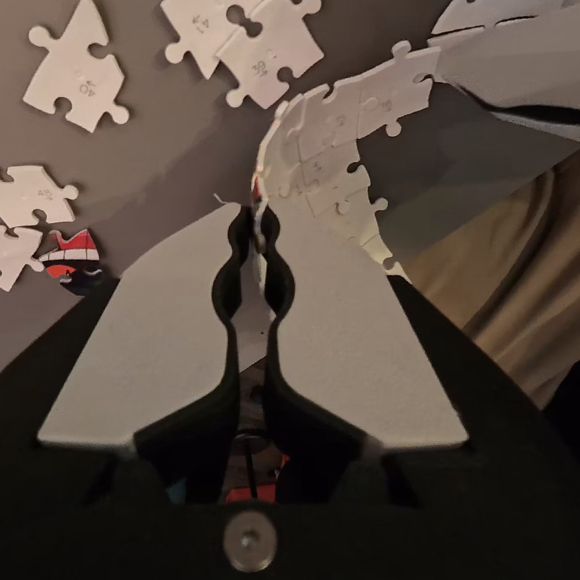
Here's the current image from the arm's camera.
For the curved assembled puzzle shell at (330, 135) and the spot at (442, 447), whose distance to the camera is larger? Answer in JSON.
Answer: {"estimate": "curved assembled puzzle shell at (330, 135)"}
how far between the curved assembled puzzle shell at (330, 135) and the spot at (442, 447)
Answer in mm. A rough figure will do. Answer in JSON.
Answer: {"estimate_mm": 120}
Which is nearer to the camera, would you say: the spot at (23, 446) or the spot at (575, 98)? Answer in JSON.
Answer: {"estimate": "spot at (23, 446)"}
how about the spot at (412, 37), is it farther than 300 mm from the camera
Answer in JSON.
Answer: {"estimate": false}
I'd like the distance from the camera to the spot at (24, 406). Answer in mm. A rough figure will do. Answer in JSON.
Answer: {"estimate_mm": 67}
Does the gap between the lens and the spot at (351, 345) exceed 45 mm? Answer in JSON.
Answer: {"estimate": true}
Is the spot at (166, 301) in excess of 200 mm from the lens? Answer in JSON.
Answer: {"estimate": false}
